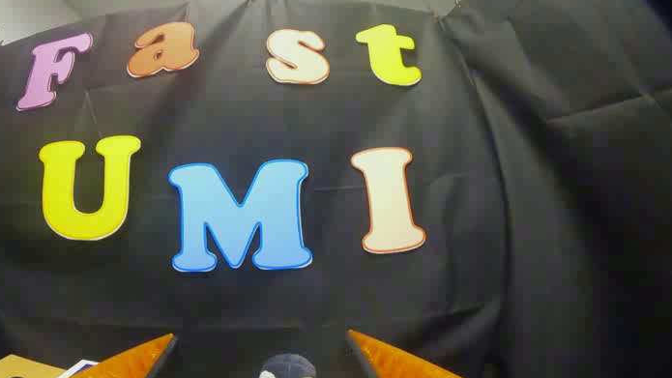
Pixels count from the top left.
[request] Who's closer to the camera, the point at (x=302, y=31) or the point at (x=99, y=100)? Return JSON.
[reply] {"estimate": "point at (x=99, y=100)"}
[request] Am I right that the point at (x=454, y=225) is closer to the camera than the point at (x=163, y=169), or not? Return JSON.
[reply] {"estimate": false}
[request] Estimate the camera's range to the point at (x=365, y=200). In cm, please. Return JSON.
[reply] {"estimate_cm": 83.3}
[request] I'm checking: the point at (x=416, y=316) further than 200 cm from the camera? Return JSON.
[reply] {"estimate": false}
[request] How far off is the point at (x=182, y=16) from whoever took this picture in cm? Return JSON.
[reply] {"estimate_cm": 88.2}
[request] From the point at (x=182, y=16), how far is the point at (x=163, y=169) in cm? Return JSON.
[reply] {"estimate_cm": 67.7}
